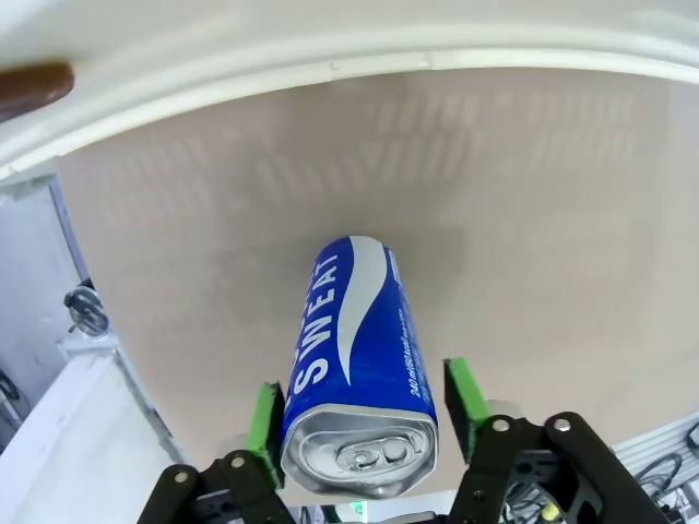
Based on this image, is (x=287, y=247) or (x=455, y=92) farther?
(x=287, y=247)

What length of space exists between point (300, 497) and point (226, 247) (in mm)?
253

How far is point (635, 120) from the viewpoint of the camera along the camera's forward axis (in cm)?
19.8

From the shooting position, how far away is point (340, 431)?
108 millimetres

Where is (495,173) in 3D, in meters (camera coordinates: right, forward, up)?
(0.080, 0.215, 0.065)

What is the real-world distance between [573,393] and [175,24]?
38.3 cm

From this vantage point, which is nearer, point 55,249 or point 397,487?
point 397,487

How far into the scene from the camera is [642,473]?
0.56 meters

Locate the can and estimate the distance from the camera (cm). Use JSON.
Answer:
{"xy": [354, 340], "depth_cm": 13.3}

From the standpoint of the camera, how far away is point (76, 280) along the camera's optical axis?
3.881 ft

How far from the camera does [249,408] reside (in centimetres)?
28.9

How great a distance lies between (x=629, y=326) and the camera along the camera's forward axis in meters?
0.27

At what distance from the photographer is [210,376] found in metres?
0.28

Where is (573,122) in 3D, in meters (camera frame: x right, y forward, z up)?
(0.131, 0.201, 0.097)

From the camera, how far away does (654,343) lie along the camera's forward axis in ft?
0.90

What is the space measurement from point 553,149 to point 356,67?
0.410 feet

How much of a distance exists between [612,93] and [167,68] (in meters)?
0.26

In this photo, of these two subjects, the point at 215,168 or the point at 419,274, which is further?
the point at 419,274
